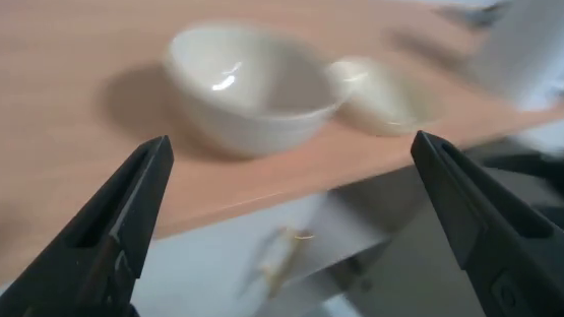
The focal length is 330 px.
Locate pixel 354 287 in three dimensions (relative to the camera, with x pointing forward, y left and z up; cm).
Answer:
(87.8, -19.0, -34.1)

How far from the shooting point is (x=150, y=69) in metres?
0.34

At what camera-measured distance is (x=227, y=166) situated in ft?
0.84

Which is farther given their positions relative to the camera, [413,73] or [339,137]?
[413,73]

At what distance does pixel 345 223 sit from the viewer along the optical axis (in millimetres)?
742

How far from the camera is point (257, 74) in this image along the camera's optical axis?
1.046 ft

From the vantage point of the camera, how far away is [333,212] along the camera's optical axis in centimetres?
75.3

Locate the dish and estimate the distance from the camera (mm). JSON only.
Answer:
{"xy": [382, 97], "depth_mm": 443}

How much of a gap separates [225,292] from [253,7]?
0.48 m

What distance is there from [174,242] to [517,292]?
0.22 metres

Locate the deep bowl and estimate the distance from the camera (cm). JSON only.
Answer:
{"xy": [250, 84], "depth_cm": 31.9}

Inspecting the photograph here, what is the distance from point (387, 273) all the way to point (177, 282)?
60.5 centimetres

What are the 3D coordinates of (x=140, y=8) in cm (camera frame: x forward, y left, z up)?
(45.7, 20.0, 21.2)

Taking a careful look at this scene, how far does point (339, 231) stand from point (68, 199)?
1.972 feet

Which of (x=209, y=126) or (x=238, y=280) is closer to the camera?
(x=209, y=126)

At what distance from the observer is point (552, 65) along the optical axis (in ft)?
1.64

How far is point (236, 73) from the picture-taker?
31.5cm

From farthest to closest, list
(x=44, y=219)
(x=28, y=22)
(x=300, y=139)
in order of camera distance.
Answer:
(x=28, y=22), (x=300, y=139), (x=44, y=219)

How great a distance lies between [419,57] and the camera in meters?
0.65
